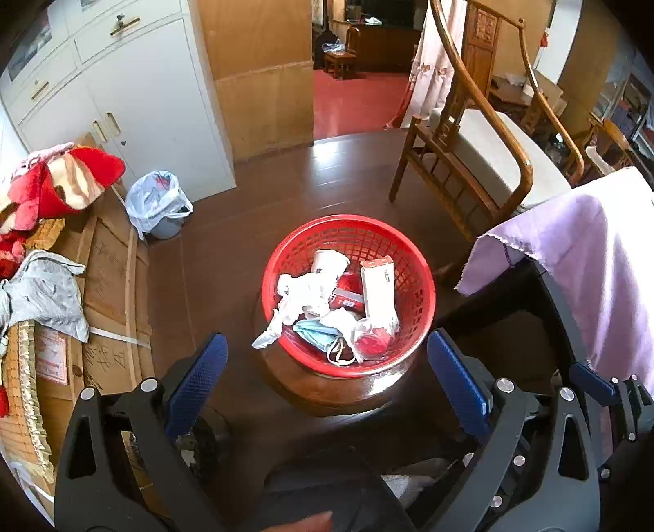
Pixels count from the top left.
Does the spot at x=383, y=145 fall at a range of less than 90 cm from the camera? no
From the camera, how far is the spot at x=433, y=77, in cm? Roughly 123.2 cm.
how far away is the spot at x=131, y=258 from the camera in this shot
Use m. That's 0.735 m.
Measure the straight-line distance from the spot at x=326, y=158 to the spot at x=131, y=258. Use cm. I get 106.5 cm.
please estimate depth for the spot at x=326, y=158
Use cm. Somewhere near 128.3 cm.
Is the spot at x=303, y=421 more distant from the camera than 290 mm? yes
